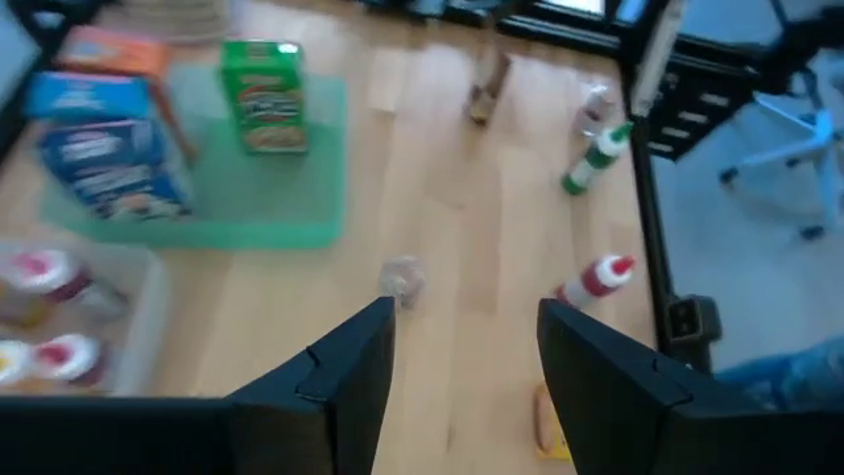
width of the small green cereal carton in centimeters? Return JSON. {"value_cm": 7.2}
what depth is the white cap at (81, 347) at
I need it in centimeters. Return JSON. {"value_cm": 29.1}
